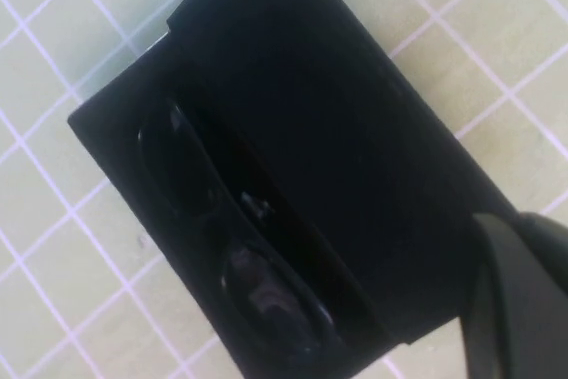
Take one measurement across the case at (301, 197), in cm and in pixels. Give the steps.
Actual size: about 16.8 cm
Endpoints: (168, 34), (416, 338)
Size in the image = sqrt((416 - 168)^2 + (338 - 34)^2) = 392 px
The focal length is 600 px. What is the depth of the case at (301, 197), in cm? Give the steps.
Depth = focal length * actual size / size in the image = 600 * 16.8 / 392 = 25.7 cm
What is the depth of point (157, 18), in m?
0.34
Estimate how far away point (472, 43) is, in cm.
29.1
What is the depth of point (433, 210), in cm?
23.2
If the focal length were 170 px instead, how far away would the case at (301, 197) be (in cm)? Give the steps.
Depth = focal length * actual size / size in the image = 170 * 16.8 / 392 = 7.3 cm
